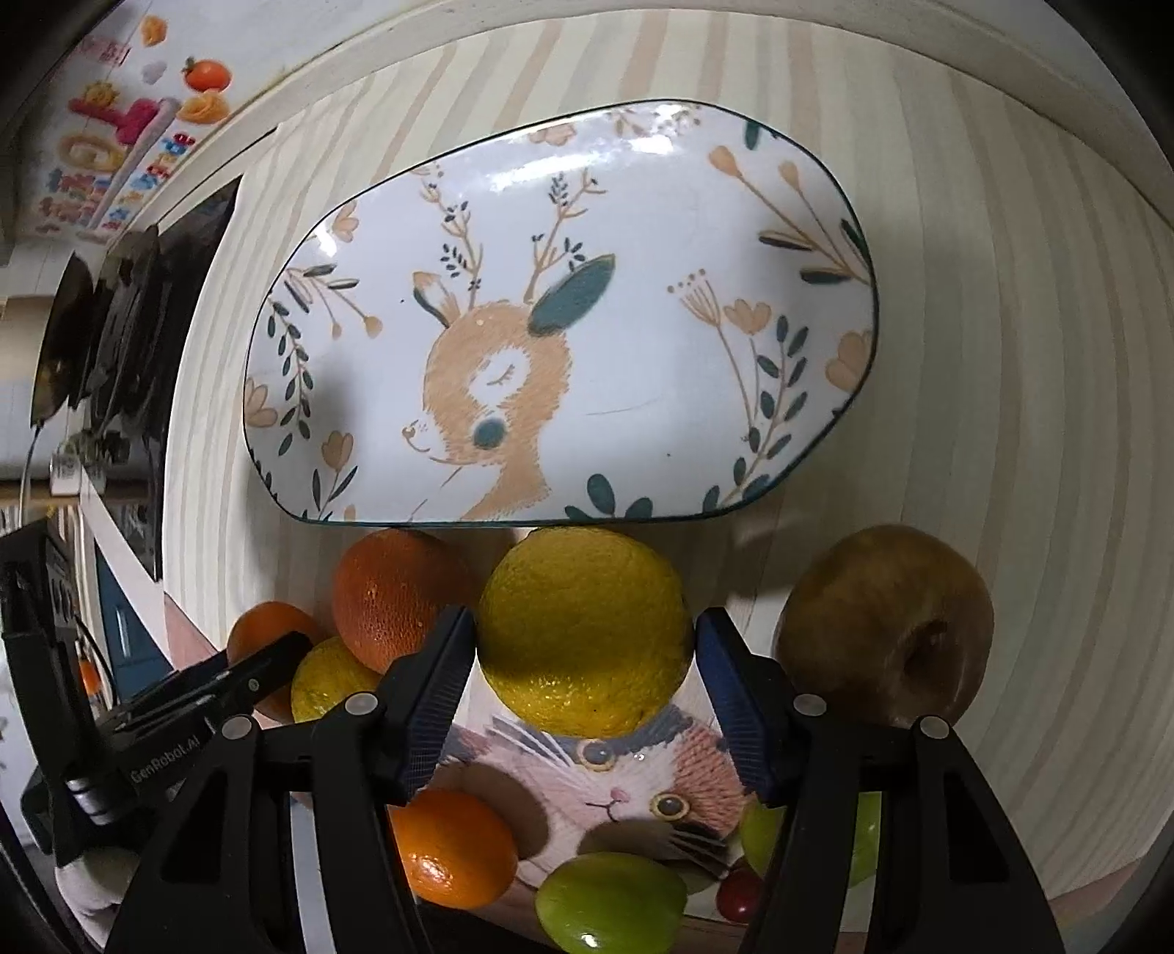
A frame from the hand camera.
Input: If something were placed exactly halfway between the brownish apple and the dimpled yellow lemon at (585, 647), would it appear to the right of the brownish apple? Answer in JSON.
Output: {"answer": "no"}
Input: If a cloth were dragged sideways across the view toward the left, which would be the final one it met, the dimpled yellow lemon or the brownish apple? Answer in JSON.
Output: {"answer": "the dimpled yellow lemon"}
